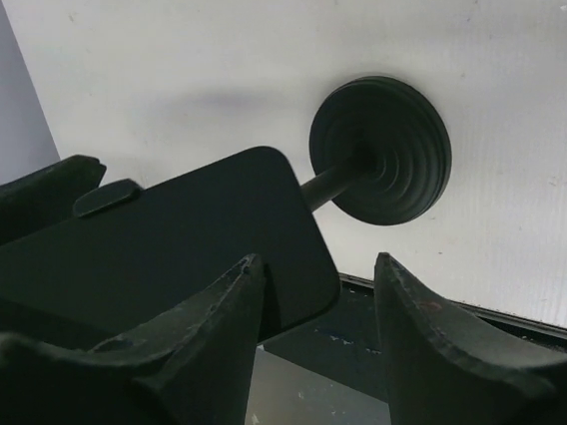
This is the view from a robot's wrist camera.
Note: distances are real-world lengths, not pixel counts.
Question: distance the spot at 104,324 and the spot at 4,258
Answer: 5.3cm

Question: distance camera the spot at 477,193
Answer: 28.3cm

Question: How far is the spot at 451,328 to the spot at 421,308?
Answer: 1.2cm

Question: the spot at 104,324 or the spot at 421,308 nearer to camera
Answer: The spot at 421,308

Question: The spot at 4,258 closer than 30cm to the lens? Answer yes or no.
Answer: Yes

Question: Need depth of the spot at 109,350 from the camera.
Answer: 7.2cm

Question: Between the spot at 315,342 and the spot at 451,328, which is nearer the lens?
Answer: The spot at 451,328

